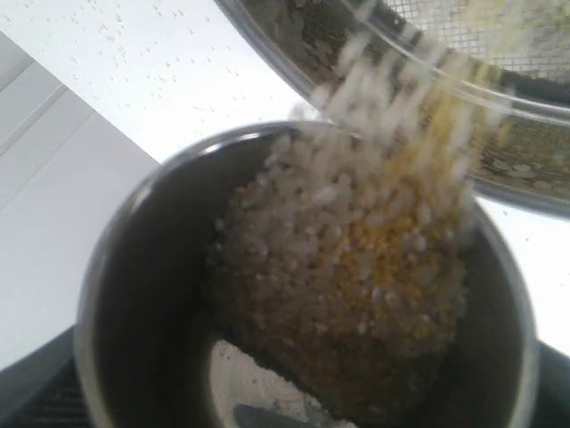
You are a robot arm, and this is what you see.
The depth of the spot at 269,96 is 250 mm.
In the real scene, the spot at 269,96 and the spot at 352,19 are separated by 104 mm, point to point.
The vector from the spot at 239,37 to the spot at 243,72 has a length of 24 mm.
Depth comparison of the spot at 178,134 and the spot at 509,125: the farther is the spot at 178,134.
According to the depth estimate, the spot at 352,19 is 151 mm from the camera.
